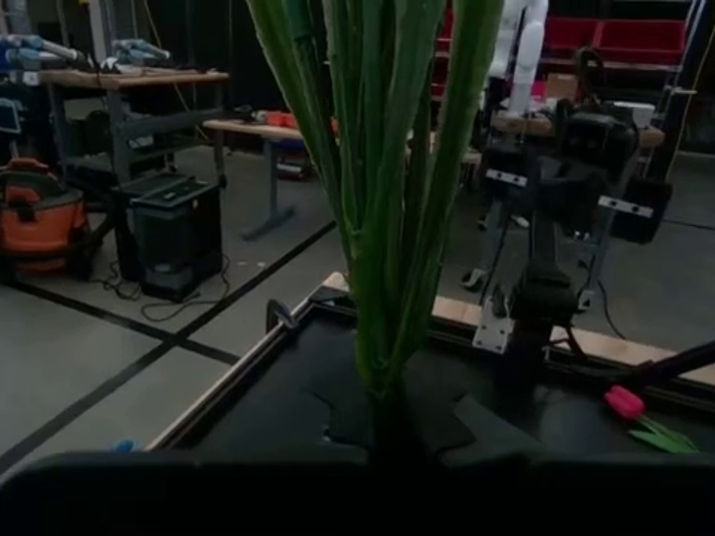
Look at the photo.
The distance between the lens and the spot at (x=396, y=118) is 8 cm.
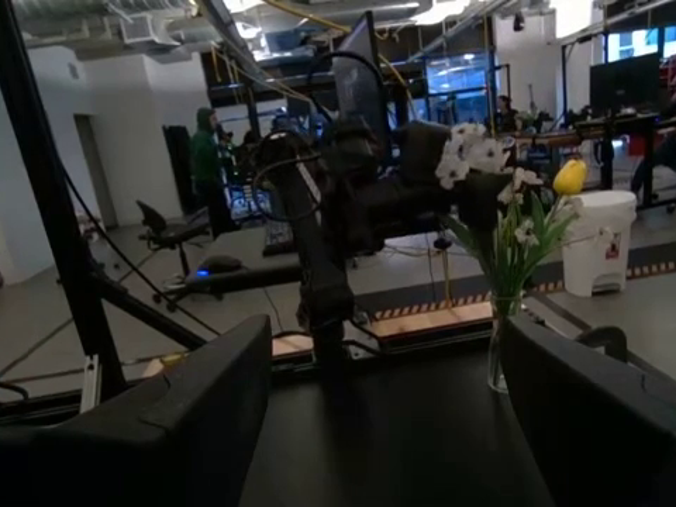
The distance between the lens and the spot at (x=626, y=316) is 257 cm.
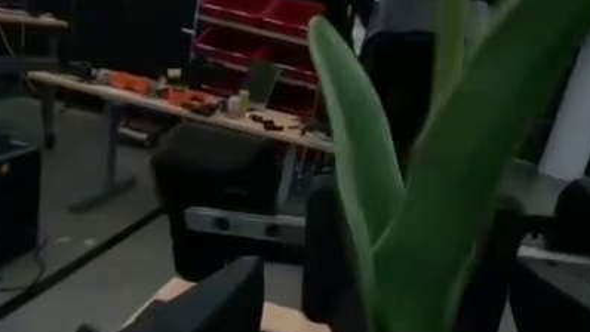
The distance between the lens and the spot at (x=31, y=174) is 243 cm.
